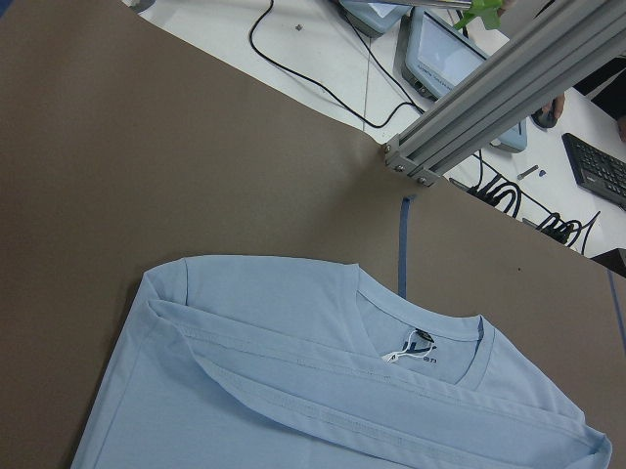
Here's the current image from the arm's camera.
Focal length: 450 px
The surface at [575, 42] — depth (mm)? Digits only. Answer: 348
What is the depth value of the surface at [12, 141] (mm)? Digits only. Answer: 309
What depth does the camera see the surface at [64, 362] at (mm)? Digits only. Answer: 274
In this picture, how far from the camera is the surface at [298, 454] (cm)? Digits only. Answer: 32.5
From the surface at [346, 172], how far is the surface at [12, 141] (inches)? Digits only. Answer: 11.4
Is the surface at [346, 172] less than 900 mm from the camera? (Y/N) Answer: Y
